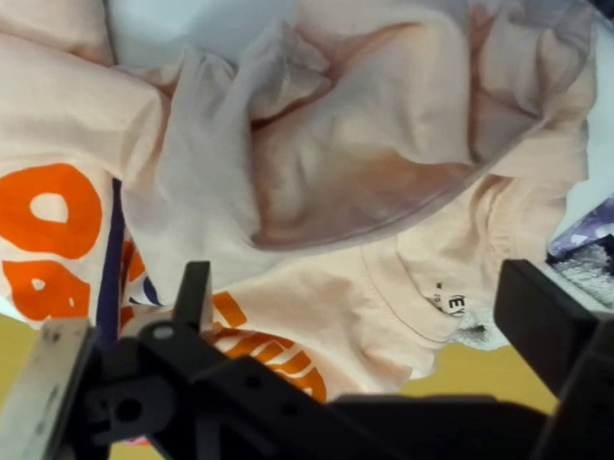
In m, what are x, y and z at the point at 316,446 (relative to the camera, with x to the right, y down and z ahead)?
(0.001, 0.030, 0.075)

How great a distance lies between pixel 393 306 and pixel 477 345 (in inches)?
7.87

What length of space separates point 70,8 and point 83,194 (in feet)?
0.239

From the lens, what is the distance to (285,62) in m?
0.181

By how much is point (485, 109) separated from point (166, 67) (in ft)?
0.392

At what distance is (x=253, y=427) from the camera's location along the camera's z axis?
0.268ft

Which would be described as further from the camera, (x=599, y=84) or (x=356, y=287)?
(x=356, y=287)

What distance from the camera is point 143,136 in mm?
193

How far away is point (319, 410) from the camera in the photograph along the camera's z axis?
0.085 meters

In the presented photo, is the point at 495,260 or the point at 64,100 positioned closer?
the point at 64,100

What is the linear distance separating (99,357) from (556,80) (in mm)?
181

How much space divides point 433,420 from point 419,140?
0.123m

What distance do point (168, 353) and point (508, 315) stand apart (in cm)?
10.3

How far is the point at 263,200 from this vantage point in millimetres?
194

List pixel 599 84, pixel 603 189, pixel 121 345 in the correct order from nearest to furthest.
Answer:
pixel 121 345 < pixel 599 84 < pixel 603 189

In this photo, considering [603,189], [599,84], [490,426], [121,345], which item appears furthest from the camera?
[603,189]

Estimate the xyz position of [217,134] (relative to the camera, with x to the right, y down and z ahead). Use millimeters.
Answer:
(-31, -33, 181)

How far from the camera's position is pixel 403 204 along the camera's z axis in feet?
0.643

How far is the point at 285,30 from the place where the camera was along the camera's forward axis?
7.10 inches

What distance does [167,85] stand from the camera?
7.44 inches

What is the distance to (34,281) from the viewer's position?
0.232m

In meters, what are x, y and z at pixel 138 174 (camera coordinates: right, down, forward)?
(-0.065, -0.021, 0.198)

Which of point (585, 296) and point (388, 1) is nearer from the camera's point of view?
point (388, 1)
